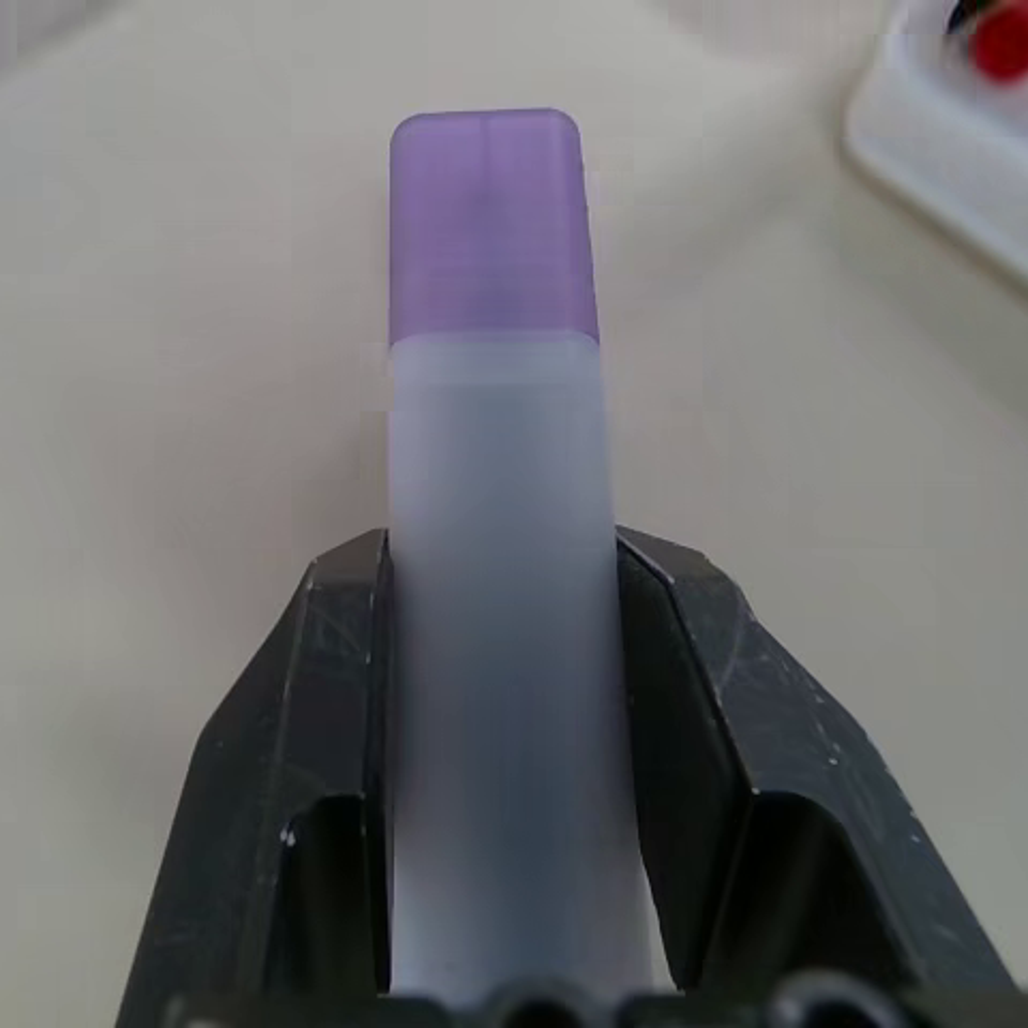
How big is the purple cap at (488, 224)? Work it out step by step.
Physical size ~ 2.2 cm
Edge pixels: (390, 227), (585, 223)
Size in the image = sqrt((585 - 390)**2 + (227 - 223)**2) = 195 px
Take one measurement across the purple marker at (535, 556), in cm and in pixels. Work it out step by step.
Physical size ~ 2.2 cm
Edge pixels: (395, 557), (613, 556)
Size in the image = sqrt((613 - 395)**2 + (557 - 556)**2) = 218 px
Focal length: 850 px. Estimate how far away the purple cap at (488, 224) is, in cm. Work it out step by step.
Depth = focal length * physical size / size in the image = 850 * 2.2 / 195 = 9.6 cm
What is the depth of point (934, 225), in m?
0.145
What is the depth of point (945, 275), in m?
0.144
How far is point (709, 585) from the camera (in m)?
0.074
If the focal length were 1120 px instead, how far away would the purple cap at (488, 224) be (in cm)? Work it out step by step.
Depth = focal length * physical size / size in the image = 1120 * 2.2 / 195 = 12.6 cm
